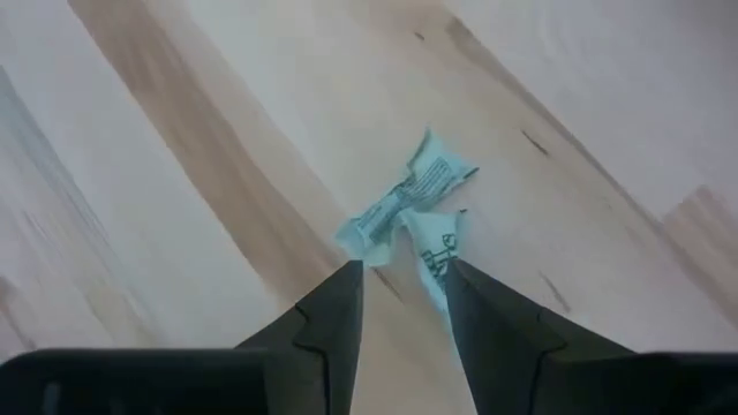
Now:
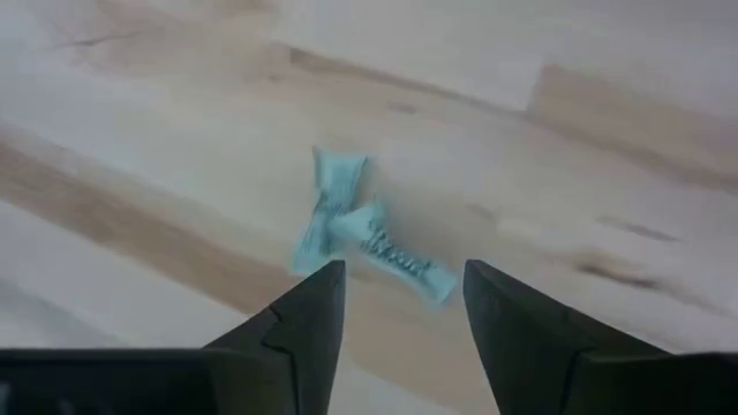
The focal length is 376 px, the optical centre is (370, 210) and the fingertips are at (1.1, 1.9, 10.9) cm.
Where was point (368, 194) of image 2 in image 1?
[455, 205]
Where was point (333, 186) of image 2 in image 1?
[426, 176]
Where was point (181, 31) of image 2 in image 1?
out of view
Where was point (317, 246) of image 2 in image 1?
[373, 227]
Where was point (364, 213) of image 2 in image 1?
[442, 223]
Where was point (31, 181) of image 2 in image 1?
out of view
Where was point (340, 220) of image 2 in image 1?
[414, 215]
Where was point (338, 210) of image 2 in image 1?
[417, 203]
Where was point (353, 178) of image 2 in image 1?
[450, 180]
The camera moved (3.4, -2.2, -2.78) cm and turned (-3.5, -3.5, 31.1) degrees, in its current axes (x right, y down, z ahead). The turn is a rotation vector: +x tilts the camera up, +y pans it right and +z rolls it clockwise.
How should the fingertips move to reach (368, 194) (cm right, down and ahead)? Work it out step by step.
Match in image 1: (455, 205)
Lens distortion: small
With the camera's turn undone = (455, 205) rotated by (3.5, 3.5, -31.1) degrees = (458, 132)
Disparity in x = 458 - 368 = 90 px
Pixels from centre = 458 - 370 = 88 px
Depth = (focal length * move right - pixels from centre * move ahead) / disparity = (376 * 3.4 - 88 * (-2.78)) / 90 = (1278.4 - (-244.64)) / 90 = 1523.04 / 90 = 16.9 cm
Right of the camera = (x - centre x) * depth / focal length = (368 - 370) * 16.9 / 376 = -0.1 cm
Down from the camera = (y - centre y) * depth / focal length = (194 - 210) * 16.9 / 376 = -0.7 cm
From the fingertips = (right, down, depth) - fingertips = (-0.1, -0.7, 16.9) - (1.1, 1.9, 10.9) = (-1.2, -2.6, 6.0) cm
Between the fingers? no
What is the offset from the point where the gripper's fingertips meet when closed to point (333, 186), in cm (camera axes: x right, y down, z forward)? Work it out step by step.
Match in image 1: (426, 176)
Lens distortion: small
With the camera's turn undone = (426, 176) rotated by (3.5, 3.5, -31.1) degrees = (417, 123)
Disparity in x = 417 - 333 = 84 px
Pixels from centre = 417 - 370 = 47 px
Depth = (focal length * move right - pixels from centre * move ahead) / disparity = (376 * 3.4 - 47 * (-2.78)) / 84 = (1278.4 - (-130.66)) / 84 = 1409.06 / 84 = 16.8 cm
Right of the camera = (x - centre x) * depth / focal length = (333 - 370) * 16.8 / 376 = -1.7 cm
Down from the camera = (y - centre y) * depth / focal length = (186 - 210) * 16.8 / 376 = -1.1 cm
From the fingertips = (right, down, depth) - fingertips = (-1.7, -1.1, 16.8) - (1.1, 1.9, 10.9) = (-2.8, -3.0, 5.9) cm
Between the fingers? no
